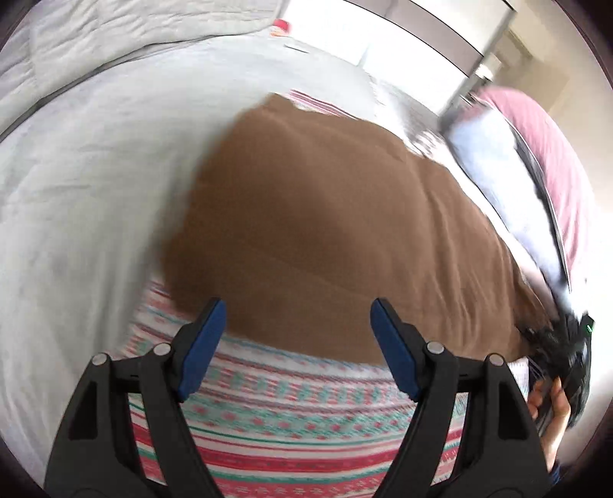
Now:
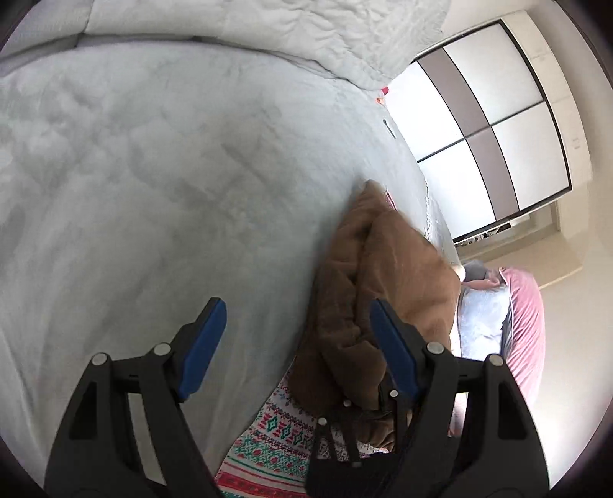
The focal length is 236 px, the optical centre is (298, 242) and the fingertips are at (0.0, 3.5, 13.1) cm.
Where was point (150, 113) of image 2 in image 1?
[27, 166]
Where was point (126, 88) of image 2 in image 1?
[8, 165]
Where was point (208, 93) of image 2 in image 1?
[62, 127]
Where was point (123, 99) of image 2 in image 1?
[10, 172]
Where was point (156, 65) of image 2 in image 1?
[17, 141]
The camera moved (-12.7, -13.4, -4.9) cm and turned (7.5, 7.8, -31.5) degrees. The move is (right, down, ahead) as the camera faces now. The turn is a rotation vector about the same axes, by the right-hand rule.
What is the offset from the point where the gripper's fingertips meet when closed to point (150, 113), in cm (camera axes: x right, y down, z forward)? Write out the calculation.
In image 1: (27, 166)
Lens distortion: too large to triangulate
Estimated depth ~ 15.2 cm
Right of the camera ~ -12.9 cm
Down from the camera ~ -11.3 cm
Offset = (right, down, depth) - fingertips = (-12.9, -11.3, 15.2) - (0.0, 3.5, 13.1) = (-12.9, -14.8, 2.1) cm
Would closing now pinch that exact spot? no
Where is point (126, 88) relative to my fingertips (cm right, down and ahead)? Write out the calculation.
In image 1: (8, 165)
Lens distortion: too large to triangulate
Estimated depth ~ 12.5 cm
Right of the camera ~ -14.6 cm
Down from the camera ~ -13.1 cm
Offset = (right, down, depth) - fingertips = (-14.6, -13.1, 12.5) - (0.0, 3.5, 13.1) = (-14.6, -16.6, -0.6) cm
Would closing now pinch that exact spot? no
